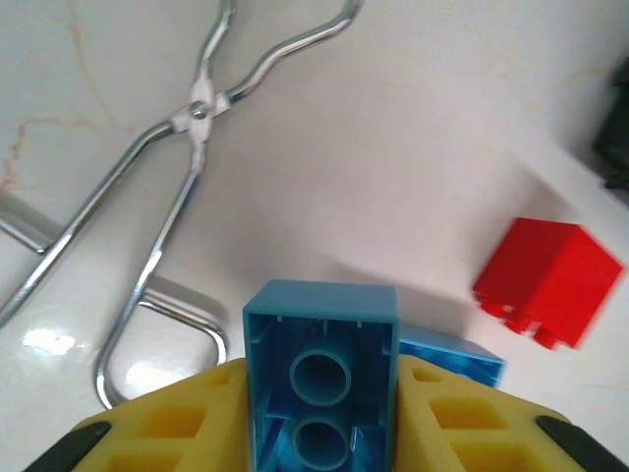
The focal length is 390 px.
The Euclidean distance from the light blue lego located at (321, 378) to point (146, 134) measures 9.4 cm.
From the look of it, the light blue lego located at (321, 378) is 8.5 cm from the camera.
Comparing how far the red lego located at (547, 283) and point (28, 97) are from the camera, the nearer is point (28, 97).
The camera sees point (393, 184) at a depth of 15.1 cm.
Between the red lego located at (547, 283) and point (12, 154), the distance is 18.3 cm.
The scene depth at point (146, 134) is 12.5 cm.
